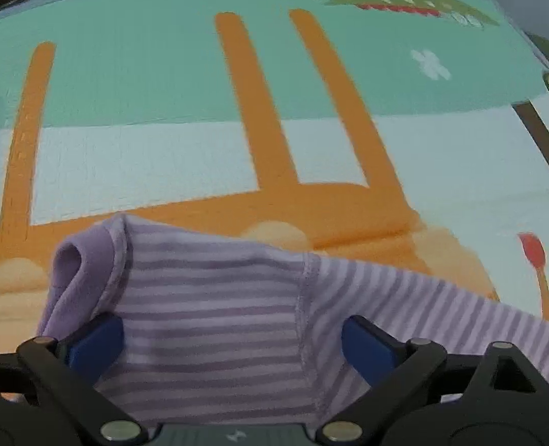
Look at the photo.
Find the distance between the point at (339, 231) and the camera.
[1] 30.9cm
[2] 19.9cm
Answer: [2] 19.9cm
Depth estimate for the point at (229, 415), please.
[1] 13.8cm
[2] 29.2cm
Answer: [1] 13.8cm
Range to the point at (389, 71)?
[1] 55.9cm
[2] 26.7cm
Answer: [2] 26.7cm
how much deeper in the frame is the point at (214, 126) than the point at (107, 290)
[1] 8.0cm
[2] 13.6cm
Answer: [1] 8.0cm
Find the distance between the point at (61, 380) and the camera.
[1] 3.5cm
[2] 6.8cm
Answer: [2] 6.8cm
So how far away from us is the point at (261, 237) in this picture?
[1] 4.8cm
[2] 2.4cm
[3] 19.3cm
[4] 9.7cm
Answer: [3] 19.3cm
